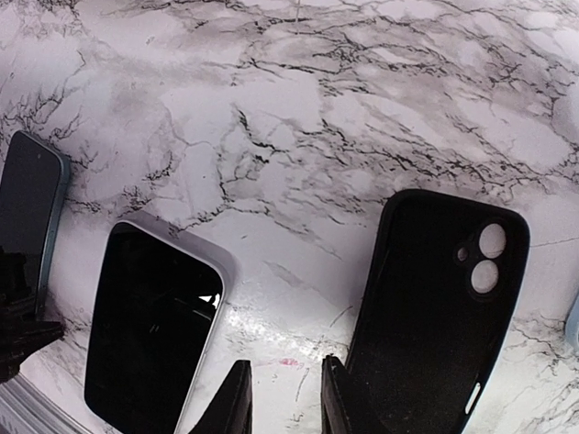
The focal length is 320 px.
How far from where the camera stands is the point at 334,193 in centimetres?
14.1

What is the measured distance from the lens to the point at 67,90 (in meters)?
0.158

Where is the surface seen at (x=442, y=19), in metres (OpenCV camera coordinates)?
(0.080, -0.102, 0.129)

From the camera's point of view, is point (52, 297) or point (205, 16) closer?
point (205, 16)

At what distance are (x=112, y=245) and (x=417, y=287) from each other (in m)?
0.154

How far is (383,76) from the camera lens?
0.444 ft

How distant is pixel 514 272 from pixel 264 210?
0.413 feet

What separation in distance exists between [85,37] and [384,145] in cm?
19.8

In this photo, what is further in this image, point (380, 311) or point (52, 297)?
point (52, 297)

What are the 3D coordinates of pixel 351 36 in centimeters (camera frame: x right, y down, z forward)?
(3.1, -8.8, 13.6)

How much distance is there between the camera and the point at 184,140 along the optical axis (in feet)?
0.488

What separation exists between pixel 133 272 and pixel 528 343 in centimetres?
21.8

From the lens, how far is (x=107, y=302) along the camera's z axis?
15.3cm

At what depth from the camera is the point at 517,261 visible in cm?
12.5

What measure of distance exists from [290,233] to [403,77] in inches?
3.61

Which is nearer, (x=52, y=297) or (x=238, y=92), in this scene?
(x=238, y=92)

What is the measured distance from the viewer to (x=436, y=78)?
0.132m

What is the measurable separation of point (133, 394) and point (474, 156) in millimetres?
228

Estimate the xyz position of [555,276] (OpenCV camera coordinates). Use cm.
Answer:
(14.4, 3.3, 12.7)

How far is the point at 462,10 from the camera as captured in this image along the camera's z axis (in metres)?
0.127

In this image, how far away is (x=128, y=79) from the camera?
0.498 ft
